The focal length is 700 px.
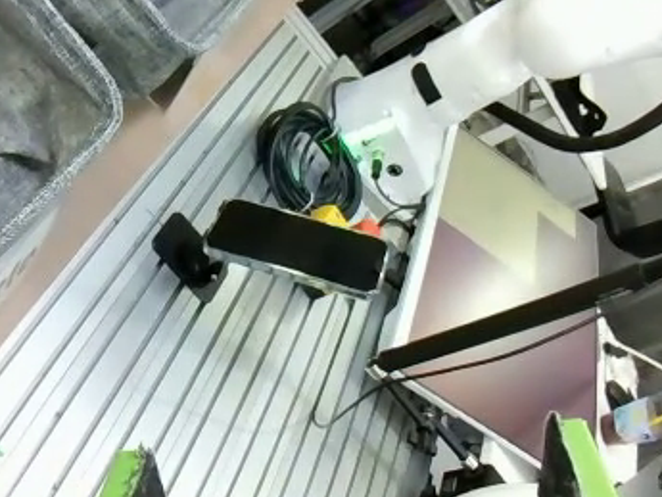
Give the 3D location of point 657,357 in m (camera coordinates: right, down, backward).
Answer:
(1.598, 0.510, -3.112)

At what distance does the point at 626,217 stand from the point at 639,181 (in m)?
1.146

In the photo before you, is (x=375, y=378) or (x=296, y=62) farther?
(x=296, y=62)

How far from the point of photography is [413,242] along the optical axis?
3.217 ft

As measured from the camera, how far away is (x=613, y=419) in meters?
1.181

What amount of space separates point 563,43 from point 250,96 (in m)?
0.392

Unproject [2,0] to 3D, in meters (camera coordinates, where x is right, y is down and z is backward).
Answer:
(-0.181, -0.143, -0.345)

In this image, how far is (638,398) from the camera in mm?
1297

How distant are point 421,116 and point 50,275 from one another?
2.079ft

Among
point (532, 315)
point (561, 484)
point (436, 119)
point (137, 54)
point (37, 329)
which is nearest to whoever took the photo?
point (561, 484)

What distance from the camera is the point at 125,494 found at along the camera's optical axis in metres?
0.116

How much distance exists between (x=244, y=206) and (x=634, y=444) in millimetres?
977

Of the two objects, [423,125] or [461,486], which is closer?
[461,486]

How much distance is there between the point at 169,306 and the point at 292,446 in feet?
0.666

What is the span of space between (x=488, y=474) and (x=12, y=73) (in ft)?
2.205

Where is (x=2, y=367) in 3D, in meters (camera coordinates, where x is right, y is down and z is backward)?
(-0.249, 0.091, -0.485)

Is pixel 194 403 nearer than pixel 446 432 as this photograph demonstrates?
Yes

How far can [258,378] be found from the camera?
0.708m

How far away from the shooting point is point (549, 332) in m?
1.046

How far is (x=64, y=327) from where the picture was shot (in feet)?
1.782

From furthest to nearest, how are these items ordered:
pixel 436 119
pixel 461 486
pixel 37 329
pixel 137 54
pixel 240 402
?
pixel 436 119 → pixel 461 486 → pixel 240 402 → pixel 37 329 → pixel 137 54

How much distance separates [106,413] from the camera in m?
0.547

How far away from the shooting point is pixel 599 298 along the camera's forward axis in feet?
1.830
